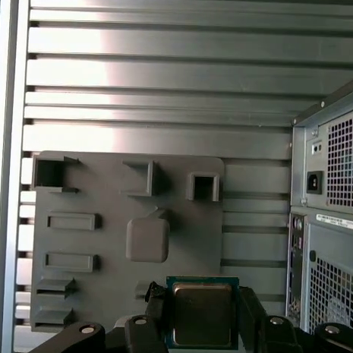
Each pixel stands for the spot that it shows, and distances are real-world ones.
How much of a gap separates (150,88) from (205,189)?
139 millimetres

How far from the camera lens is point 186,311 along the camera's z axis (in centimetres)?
14.5

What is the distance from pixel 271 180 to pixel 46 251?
27.7cm

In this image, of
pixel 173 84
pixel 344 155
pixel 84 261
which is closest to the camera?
pixel 344 155

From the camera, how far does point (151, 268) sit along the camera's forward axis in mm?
347

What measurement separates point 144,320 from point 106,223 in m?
0.249

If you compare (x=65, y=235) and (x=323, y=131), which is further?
(x=65, y=235)

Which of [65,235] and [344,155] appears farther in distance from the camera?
[65,235]

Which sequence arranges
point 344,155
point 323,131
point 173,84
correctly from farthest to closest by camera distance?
point 173,84
point 323,131
point 344,155

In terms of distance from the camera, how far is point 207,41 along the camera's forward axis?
0.361m

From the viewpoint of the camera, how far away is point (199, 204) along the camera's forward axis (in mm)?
348

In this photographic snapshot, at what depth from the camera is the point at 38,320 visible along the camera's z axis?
325 millimetres

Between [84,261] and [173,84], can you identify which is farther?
[173,84]

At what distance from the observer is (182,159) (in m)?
0.352

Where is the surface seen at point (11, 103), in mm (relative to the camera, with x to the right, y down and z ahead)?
(-202, -90, 372)

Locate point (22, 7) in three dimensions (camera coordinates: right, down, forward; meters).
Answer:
(-0.189, -0.207, 0.372)

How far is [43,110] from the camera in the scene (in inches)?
14.42

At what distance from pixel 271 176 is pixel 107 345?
0.291 meters

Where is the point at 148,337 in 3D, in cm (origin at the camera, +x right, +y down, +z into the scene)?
(-0.9, 5.2, 9.6)

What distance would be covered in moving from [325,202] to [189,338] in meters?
0.205

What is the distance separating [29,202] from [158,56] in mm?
235

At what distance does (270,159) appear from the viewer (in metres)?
0.354

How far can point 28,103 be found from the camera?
0.367 metres
